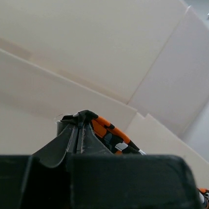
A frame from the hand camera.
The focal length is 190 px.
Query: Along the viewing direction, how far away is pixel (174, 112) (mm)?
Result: about 1538 mm
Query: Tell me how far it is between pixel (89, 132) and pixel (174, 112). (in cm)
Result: about 152.7 cm
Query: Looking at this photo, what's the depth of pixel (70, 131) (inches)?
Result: about 4.5 in
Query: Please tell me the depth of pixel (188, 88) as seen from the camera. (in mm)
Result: about 1477 mm
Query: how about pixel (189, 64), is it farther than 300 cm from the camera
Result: no
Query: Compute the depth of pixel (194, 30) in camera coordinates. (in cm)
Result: about 124.7 cm
